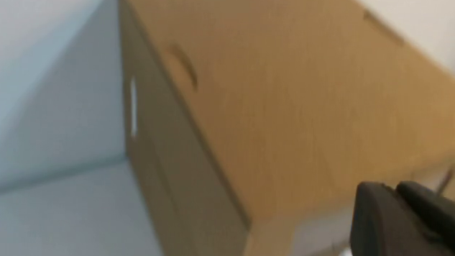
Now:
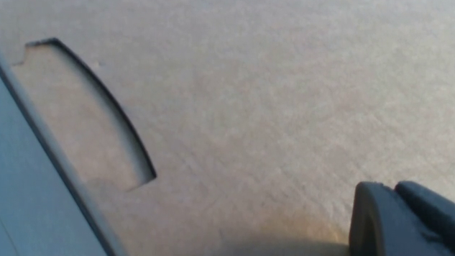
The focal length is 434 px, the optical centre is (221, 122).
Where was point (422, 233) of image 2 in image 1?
on the gripper
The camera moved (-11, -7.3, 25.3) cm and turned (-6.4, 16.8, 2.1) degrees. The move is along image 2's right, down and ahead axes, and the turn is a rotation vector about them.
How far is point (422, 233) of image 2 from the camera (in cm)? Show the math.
Same point in image 1: it moves with the camera, so can't triangulate
Depth by eye ≈ 8.9 cm
